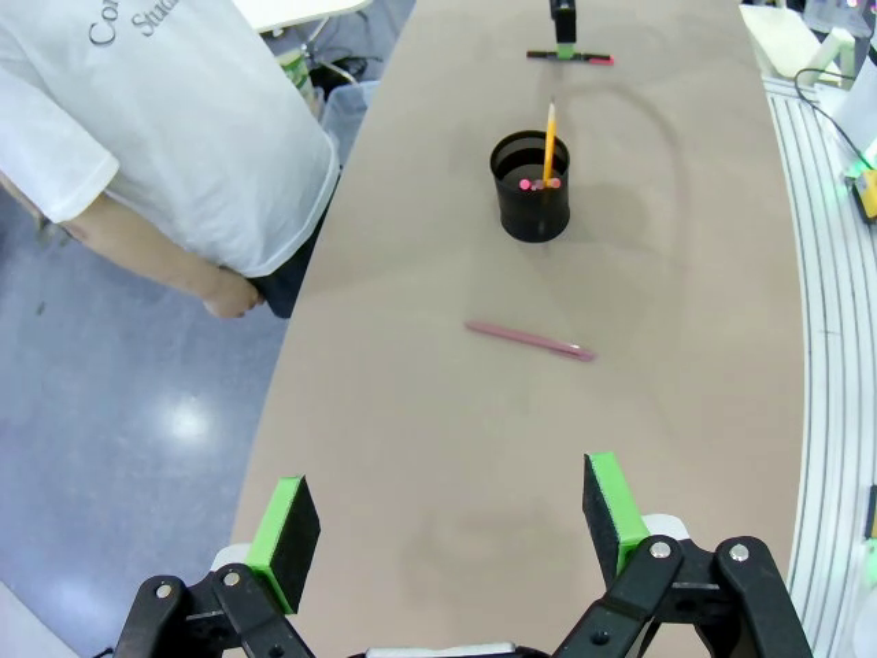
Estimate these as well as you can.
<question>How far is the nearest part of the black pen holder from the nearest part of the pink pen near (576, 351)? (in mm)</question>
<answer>Roughly 102 mm.</answer>
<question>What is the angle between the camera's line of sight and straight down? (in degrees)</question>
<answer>Roughly 25°.</answer>
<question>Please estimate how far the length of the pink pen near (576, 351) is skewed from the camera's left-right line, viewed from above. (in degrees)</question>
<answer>Roughly 20°.</answer>
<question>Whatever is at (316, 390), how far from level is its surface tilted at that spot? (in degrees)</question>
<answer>Roughly 0°.</answer>
